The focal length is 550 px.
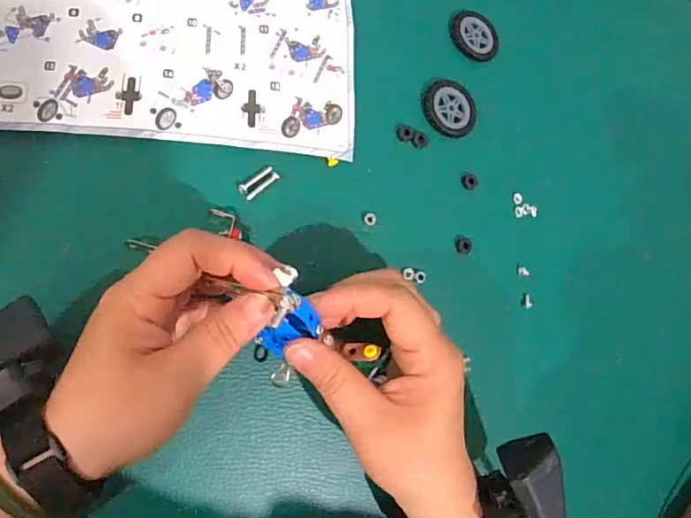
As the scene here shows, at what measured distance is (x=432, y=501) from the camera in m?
0.259

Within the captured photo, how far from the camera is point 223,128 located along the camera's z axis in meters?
0.285

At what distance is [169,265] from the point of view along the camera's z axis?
0.212 metres

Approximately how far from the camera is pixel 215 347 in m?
0.220

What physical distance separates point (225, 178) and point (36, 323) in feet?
0.421

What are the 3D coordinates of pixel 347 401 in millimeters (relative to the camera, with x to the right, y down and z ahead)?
(3, 66, 251)

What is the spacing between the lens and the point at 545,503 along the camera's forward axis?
0.836 feet

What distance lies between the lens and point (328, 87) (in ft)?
1.022

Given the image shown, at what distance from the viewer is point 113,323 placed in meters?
0.205

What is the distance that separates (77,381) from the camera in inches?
7.79

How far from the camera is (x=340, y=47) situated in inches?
12.45

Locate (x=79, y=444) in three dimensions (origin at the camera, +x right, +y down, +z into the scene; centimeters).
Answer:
(-10.3, 7.6, 19.2)

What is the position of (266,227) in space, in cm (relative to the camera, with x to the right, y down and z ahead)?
(-4.3, -1.7, 29.6)
